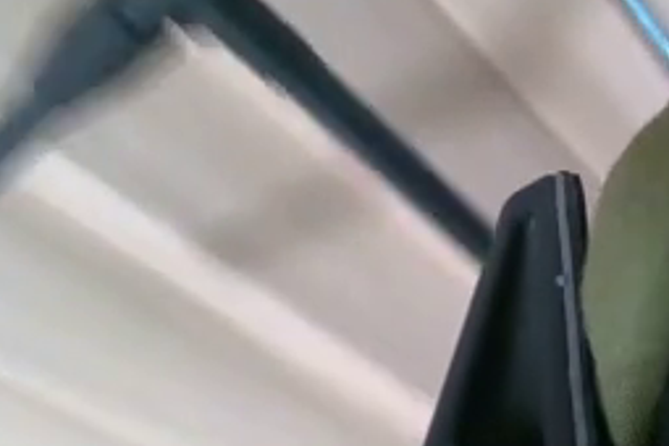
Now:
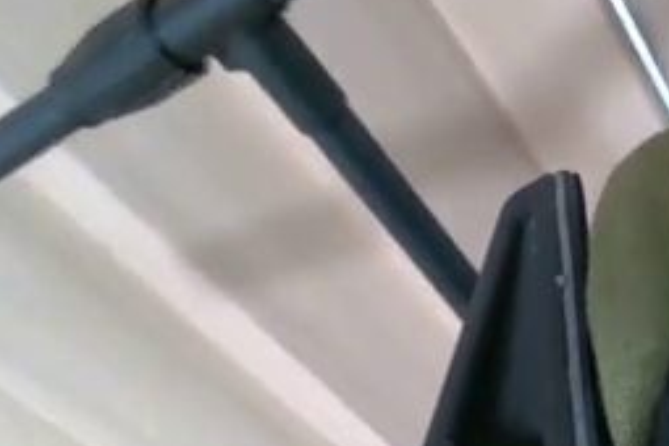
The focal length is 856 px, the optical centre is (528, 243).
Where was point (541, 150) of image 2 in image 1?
[527, 89]
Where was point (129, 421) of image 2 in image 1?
[171, 412]
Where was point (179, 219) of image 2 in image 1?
[184, 207]
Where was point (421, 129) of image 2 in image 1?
[406, 83]
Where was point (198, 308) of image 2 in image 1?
[217, 292]
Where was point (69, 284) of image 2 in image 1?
[90, 287]
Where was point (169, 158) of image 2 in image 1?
[164, 149]
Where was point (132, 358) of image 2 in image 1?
[163, 350]
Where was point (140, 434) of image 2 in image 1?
[183, 423]
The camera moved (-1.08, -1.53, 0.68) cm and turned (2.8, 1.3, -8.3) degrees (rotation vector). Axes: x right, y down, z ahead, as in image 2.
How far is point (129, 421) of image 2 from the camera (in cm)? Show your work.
In image 1: (171, 412)
Lens distortion: small
Without the rotation = (171, 412) rotated by (-2.8, -1.3, 8.3) degrees = (120, 402)
Disparity in y = 402 − 421 = -19 px
Pixels from centre = 402 − 243 = 159 px
Depth = (focal length × move down − pixels from centre × move ahead) / disparity = (856 × (-1.53) − 159 × 0.68) / (-19) = (-1309.68 − 108.12) / (-19) = -1417.8 / (-19) = 74.6 cm
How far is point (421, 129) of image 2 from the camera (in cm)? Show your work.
In image 1: (406, 83)
Lens distortion: small
Without the rotation = (406, 83) rotated by (-2.8, -1.3, 8.3) degrees = (409, 108)
Disparity in y = 108 − 129 = -21 px
Pixels from centre = 108 − 243 = -135 px
Depth = (focal length × move down − pixels from centre × move ahead) / disparity = (856 × (-1.53) − (-135) × 0.68) / (-21) = (-1309.68 − (-91.8)) / (-21) = -1217.88 / (-21) = 58.0 cm
